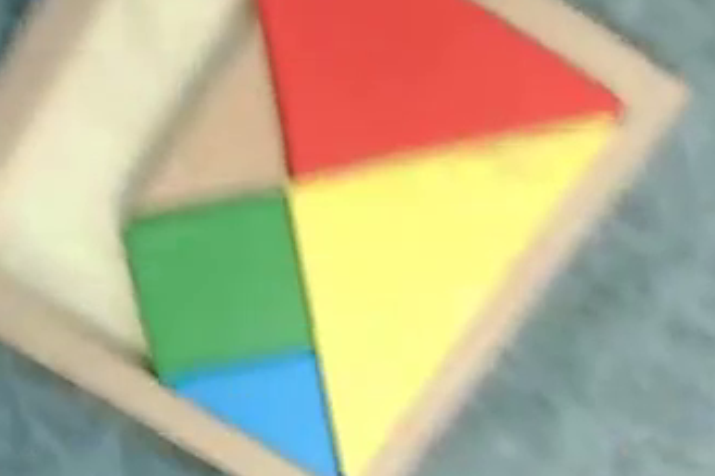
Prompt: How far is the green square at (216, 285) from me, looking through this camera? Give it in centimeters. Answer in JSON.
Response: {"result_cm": 20.9}

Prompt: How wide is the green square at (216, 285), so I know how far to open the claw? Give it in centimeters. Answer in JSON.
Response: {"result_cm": 3.4}

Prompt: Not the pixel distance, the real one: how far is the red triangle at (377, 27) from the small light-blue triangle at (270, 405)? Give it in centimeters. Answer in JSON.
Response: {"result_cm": 8.2}

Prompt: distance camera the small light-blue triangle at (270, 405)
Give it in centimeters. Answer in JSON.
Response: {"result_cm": 21.7}

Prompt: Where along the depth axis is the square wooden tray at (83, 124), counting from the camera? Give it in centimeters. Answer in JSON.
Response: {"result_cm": 20.7}

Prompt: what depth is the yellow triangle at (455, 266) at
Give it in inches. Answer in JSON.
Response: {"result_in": 8.2}

